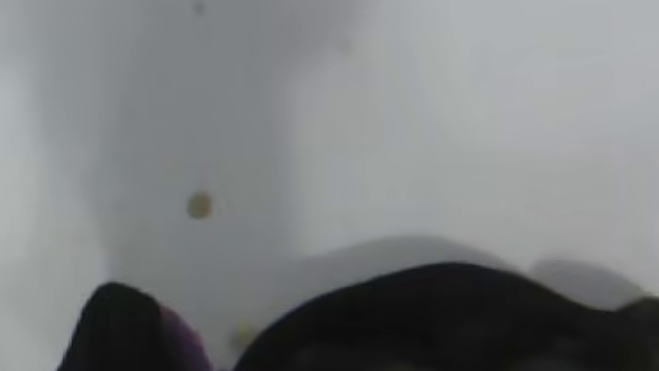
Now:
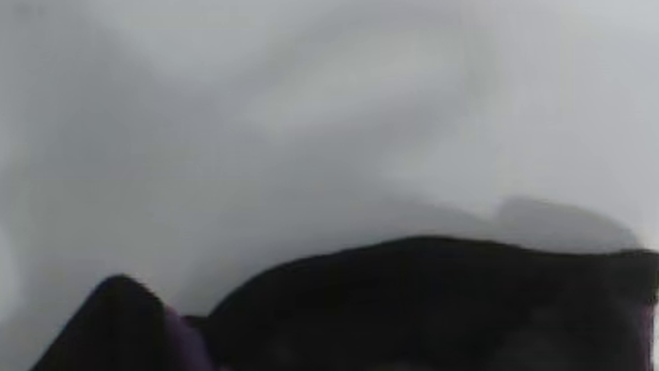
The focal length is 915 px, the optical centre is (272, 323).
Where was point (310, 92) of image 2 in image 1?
out of view
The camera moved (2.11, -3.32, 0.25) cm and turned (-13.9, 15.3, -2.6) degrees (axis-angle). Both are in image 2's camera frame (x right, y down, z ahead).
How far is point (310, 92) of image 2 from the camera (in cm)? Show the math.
Same point in image 1: out of view, so can't triangulate
Estimated depth ~ 14.4 cm
